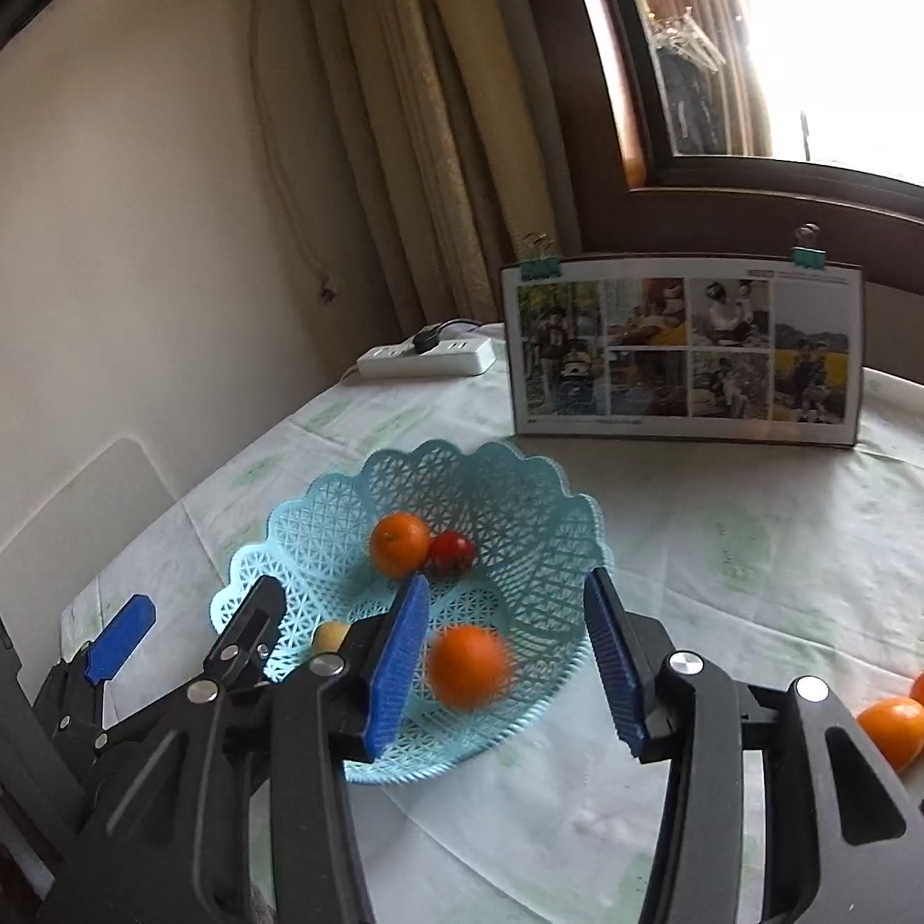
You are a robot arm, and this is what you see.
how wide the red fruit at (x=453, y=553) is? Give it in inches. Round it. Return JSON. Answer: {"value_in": 1}
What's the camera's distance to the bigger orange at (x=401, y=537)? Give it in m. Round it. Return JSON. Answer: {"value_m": 0.25}
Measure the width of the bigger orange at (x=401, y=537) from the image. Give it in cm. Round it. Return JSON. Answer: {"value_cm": 4}
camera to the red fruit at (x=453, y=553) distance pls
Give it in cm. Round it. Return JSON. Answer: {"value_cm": 25}
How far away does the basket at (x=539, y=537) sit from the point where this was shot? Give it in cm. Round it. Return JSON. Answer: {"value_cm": 24}
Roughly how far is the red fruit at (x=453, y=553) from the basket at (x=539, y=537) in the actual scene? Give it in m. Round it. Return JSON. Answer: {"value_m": 0.05}
